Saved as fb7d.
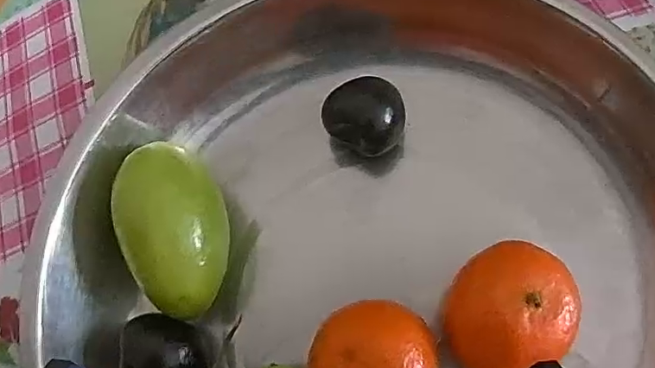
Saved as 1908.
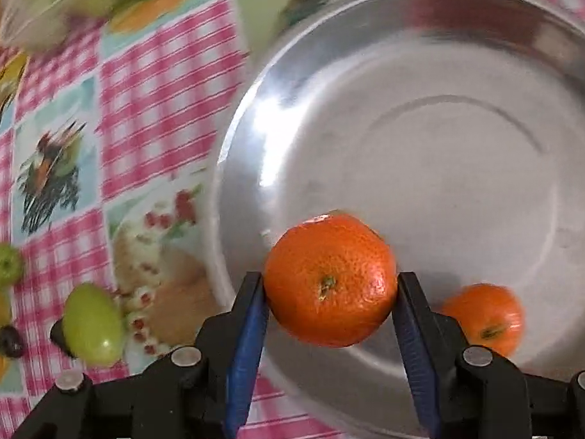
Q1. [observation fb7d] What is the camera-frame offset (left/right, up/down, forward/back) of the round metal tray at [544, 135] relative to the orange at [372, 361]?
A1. 0.067 m to the right / 0.065 m up / 0.038 m forward

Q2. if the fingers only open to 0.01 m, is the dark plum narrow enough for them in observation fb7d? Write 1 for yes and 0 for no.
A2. 0

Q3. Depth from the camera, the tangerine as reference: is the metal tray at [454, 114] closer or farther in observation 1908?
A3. farther

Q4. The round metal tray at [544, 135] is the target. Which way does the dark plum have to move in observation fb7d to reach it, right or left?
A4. right

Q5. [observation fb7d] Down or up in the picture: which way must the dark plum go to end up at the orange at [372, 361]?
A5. down

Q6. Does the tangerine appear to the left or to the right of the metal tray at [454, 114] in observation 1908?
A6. left

